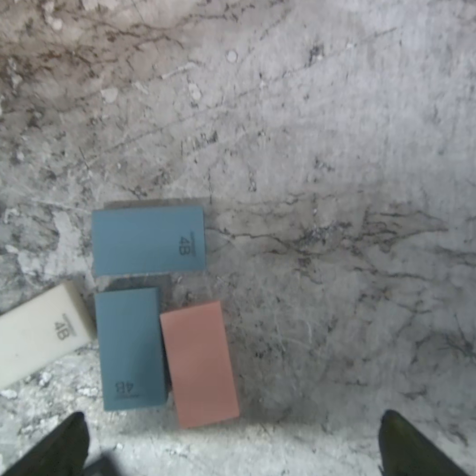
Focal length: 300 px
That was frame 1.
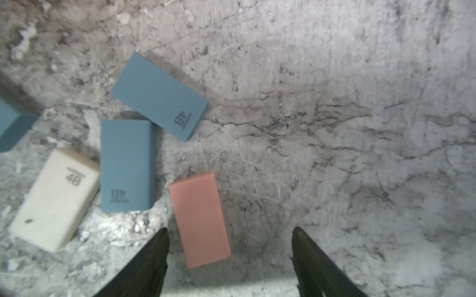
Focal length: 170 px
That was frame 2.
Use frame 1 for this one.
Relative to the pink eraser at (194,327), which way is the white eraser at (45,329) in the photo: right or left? Left.
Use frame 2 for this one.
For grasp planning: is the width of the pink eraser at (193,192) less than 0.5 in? No.
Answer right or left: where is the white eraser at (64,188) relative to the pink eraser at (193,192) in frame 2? Left.
